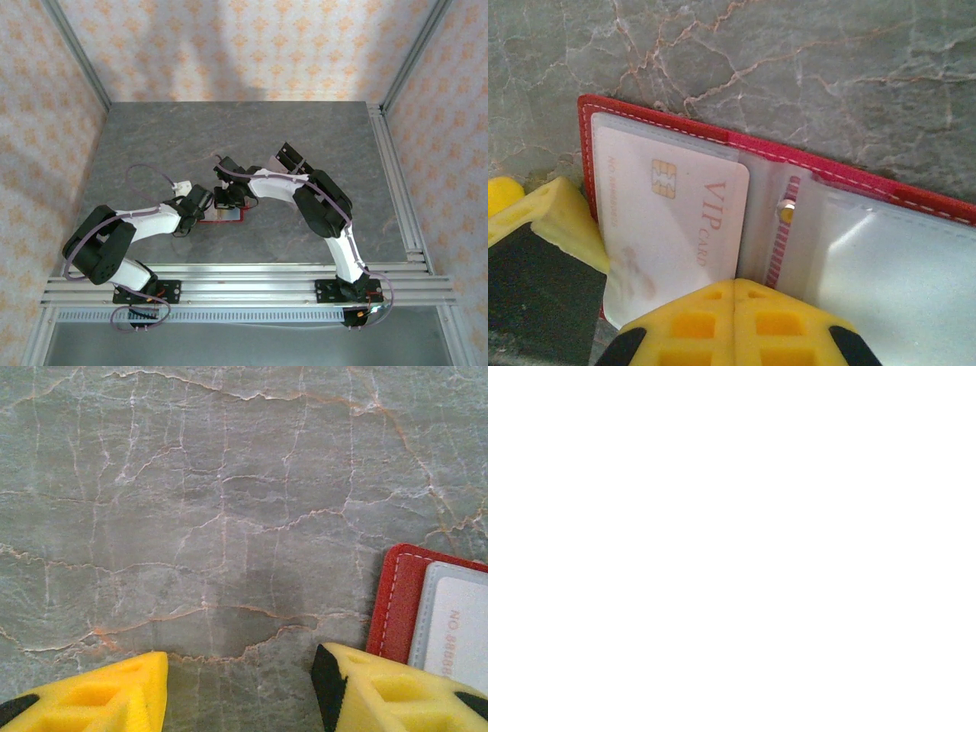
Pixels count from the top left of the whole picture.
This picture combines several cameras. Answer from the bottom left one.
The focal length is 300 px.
In this image, the wallet at (390, 602) sits on the gripper's right.
Measured from the camera, the wallet at (390, 602) is 0.09 m away.
